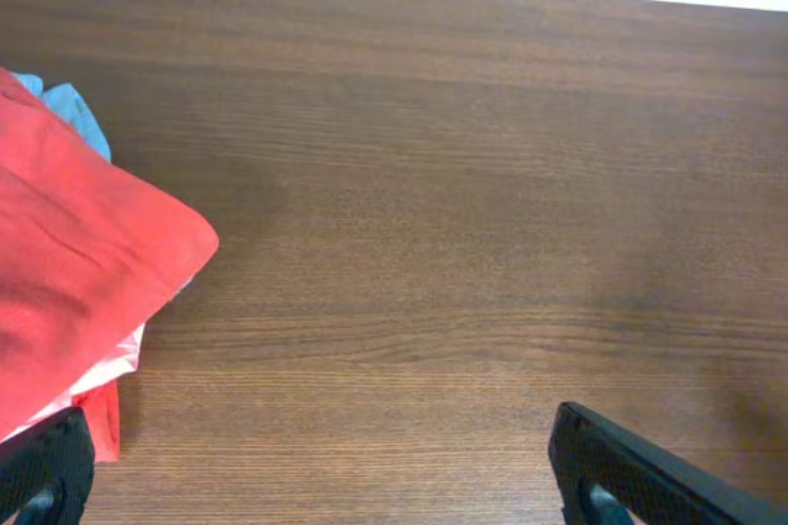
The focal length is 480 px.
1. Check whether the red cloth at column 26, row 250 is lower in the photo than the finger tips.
No.
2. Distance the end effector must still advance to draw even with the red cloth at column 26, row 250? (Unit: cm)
The red cloth at column 26, row 250 is 14.0 cm ahead.
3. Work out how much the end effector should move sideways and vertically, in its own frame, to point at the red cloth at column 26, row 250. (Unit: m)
It's 0.147 m to the left and 0.024 m down in the gripper's frame.
